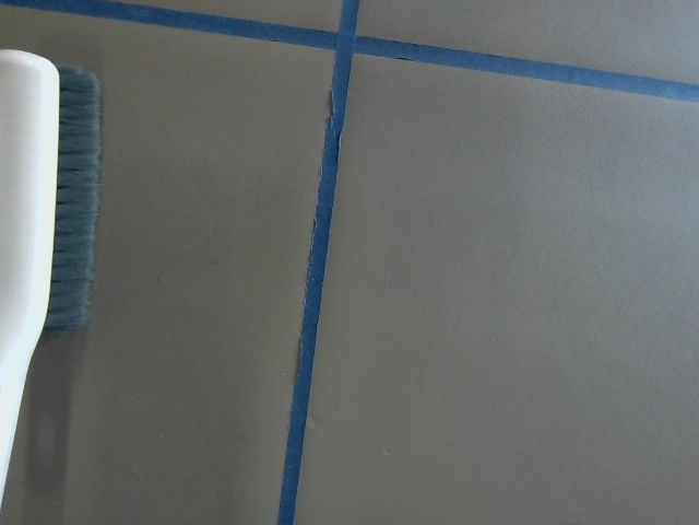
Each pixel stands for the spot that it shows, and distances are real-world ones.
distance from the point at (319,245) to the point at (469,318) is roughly 10.5 cm
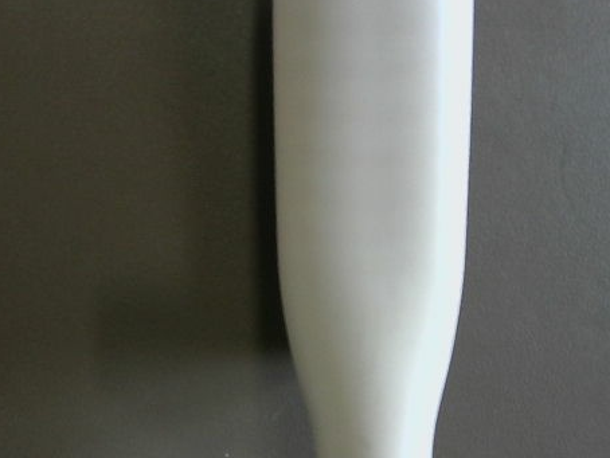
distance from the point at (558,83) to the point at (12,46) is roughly 15.6 cm
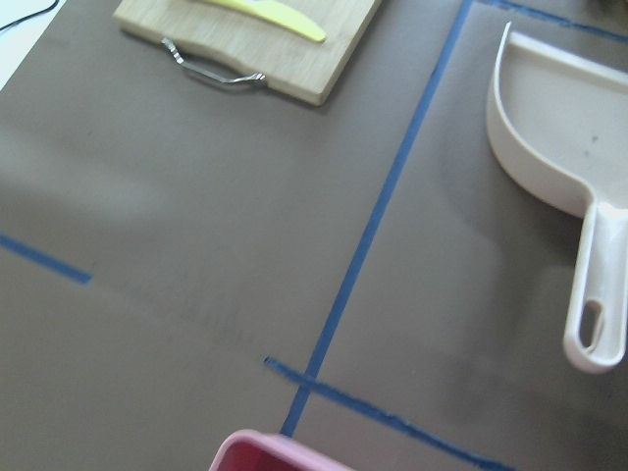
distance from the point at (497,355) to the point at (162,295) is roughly 27.4 cm
